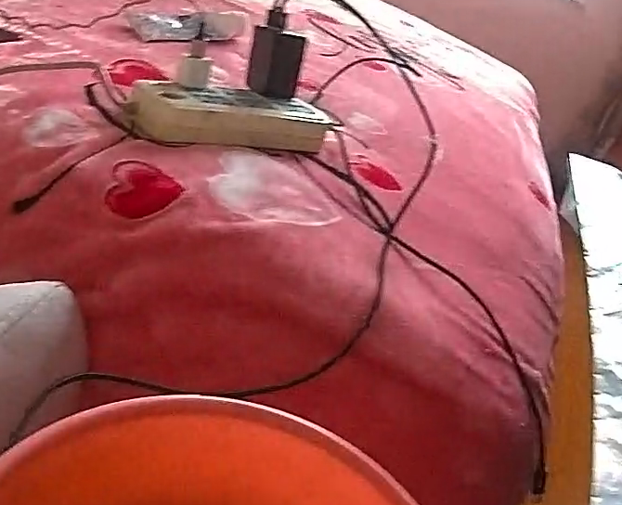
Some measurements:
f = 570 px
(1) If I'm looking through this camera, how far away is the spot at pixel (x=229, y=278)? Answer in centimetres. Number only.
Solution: 33.2
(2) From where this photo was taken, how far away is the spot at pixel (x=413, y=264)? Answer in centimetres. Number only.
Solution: 40.9
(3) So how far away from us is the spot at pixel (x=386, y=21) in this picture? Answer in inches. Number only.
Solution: 53.2
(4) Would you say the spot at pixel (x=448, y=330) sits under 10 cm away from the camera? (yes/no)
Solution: no
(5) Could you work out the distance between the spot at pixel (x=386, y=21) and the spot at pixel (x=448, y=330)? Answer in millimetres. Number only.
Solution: 1183
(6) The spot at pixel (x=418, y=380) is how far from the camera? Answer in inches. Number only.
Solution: 12.7
